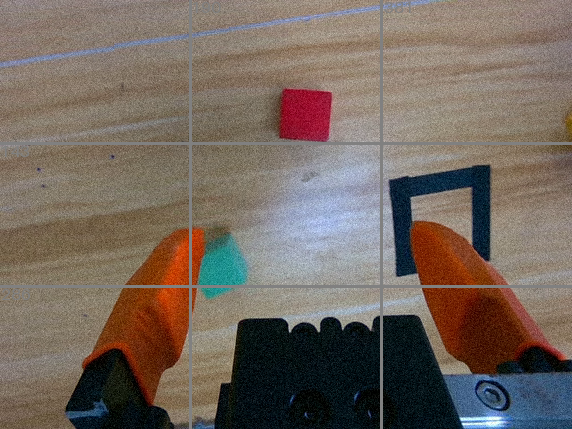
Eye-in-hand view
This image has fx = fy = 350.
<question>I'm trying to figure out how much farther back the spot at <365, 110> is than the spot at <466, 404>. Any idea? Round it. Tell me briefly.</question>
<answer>About 0.26 meters further away.</answer>
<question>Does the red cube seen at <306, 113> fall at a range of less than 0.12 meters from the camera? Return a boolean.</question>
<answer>false</answer>
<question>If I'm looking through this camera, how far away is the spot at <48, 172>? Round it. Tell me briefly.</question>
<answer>Looks like 0.32 meters.</answer>
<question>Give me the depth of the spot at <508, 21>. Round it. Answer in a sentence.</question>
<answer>The camera is 0.31 meters from the spot at <508, 21>.</answer>
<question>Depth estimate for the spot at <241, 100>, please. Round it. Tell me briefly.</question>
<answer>0.32 meters from the camera.</answer>
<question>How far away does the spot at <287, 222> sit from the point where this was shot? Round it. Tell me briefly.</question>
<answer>Maybe 0.35 meters.</answer>
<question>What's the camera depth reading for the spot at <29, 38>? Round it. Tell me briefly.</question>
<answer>Close to 0.30 meters.</answer>
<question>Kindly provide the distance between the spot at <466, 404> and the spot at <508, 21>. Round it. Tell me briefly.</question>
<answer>About 0.37 meters apart.</answer>
